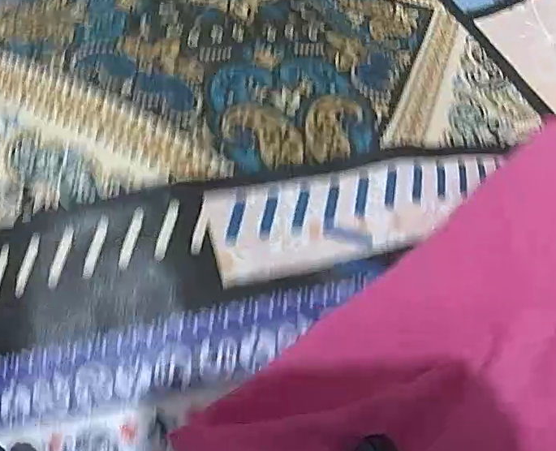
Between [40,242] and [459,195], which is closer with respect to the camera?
[40,242]

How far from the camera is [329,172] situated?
0.503 feet

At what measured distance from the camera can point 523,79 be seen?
20.3cm

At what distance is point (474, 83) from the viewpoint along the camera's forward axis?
20.4 cm

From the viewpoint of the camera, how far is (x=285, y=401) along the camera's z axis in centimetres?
11.4

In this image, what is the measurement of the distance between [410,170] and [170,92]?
8.0cm

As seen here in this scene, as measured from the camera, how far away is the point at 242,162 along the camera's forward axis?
149mm

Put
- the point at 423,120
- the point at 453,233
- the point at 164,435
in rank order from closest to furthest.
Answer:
the point at 164,435, the point at 453,233, the point at 423,120

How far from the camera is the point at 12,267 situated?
0.12 m

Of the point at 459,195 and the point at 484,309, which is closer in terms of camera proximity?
the point at 484,309

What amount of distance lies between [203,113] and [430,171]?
0.246ft

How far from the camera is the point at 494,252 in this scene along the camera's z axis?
135 millimetres

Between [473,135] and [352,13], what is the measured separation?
0.09 m

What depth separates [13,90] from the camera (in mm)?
145

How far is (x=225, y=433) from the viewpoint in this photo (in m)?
0.11

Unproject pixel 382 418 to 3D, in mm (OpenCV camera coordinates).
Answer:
(26, 45, 111)

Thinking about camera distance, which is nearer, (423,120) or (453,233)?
(453,233)

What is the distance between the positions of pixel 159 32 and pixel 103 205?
73 millimetres

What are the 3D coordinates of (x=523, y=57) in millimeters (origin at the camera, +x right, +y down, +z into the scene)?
(119, -83, 208)

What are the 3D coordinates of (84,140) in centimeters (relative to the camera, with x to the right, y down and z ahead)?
(-5.7, -2.7, 14.1)

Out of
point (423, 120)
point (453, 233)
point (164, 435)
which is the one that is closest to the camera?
point (164, 435)

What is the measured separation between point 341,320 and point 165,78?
0.10m

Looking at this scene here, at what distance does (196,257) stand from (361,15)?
0.15 metres
